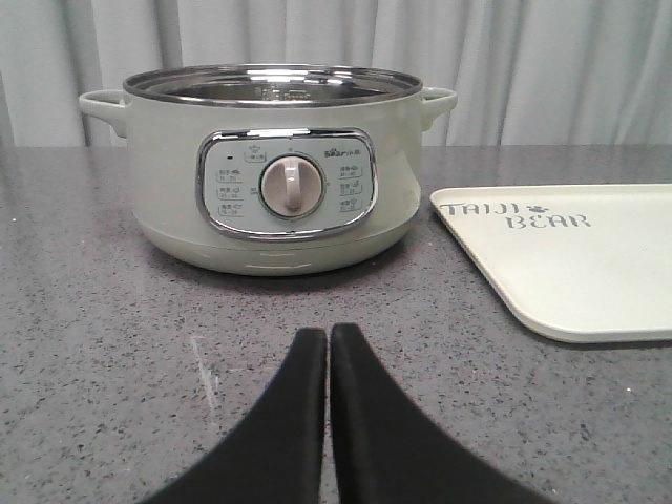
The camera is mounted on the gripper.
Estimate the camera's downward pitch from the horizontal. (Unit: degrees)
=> about 26 deg
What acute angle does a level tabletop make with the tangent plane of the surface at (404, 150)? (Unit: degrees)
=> about 87 deg
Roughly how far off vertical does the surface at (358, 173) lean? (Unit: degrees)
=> about 6 deg
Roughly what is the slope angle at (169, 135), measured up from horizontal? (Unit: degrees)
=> about 85 deg
